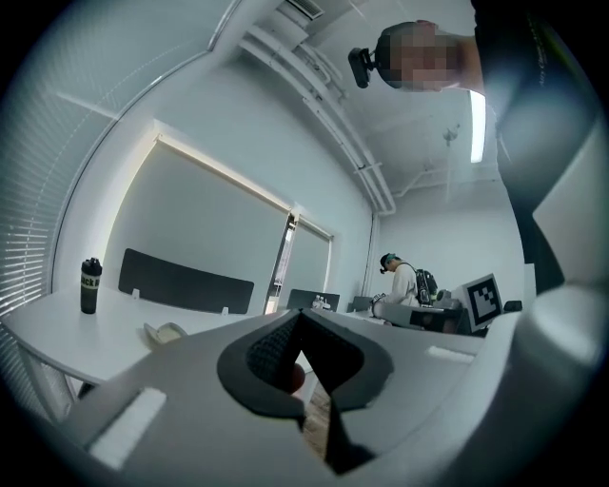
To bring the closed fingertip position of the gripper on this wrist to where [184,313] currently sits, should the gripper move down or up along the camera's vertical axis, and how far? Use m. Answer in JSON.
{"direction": "down", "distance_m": 0.344}

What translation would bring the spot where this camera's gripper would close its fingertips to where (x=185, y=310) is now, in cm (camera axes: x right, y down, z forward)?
(-69.2, 34.5, 53.8)

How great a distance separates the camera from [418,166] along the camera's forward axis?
2050 mm

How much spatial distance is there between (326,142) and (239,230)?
175.5cm

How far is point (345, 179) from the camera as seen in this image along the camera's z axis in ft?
6.990

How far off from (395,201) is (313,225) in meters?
2.189

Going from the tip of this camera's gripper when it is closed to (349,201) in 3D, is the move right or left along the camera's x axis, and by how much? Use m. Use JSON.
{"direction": "right", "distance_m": 0.725}

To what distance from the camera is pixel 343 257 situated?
1954 millimetres

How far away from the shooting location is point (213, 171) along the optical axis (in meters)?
0.940

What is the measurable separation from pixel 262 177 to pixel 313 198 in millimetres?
639

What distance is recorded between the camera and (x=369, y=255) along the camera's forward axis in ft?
8.487

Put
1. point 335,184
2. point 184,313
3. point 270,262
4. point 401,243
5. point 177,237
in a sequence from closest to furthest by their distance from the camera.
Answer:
point 184,313 < point 177,237 < point 270,262 < point 335,184 < point 401,243

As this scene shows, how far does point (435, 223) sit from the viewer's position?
2.078 metres

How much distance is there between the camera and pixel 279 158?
1245 millimetres

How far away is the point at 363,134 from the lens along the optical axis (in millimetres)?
1845

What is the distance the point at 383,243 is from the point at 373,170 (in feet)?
4.680

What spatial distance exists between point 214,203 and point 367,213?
2590mm

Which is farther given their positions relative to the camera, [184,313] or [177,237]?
[177,237]

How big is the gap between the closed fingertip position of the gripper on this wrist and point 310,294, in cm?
129.5

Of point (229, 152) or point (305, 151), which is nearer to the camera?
point (229, 152)

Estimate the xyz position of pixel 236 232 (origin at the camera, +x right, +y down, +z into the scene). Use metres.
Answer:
(-0.526, -0.076, 1.073)

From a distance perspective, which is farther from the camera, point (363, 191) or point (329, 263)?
point (363, 191)

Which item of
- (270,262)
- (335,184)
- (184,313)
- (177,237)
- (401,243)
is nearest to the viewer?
(184,313)

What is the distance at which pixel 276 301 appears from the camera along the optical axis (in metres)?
1.365

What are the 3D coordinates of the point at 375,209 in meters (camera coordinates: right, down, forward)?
(1.557, -0.699, 2.864)

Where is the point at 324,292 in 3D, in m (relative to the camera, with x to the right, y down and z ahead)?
(0.295, 0.682, 1.865)

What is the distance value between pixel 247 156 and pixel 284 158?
388 millimetres
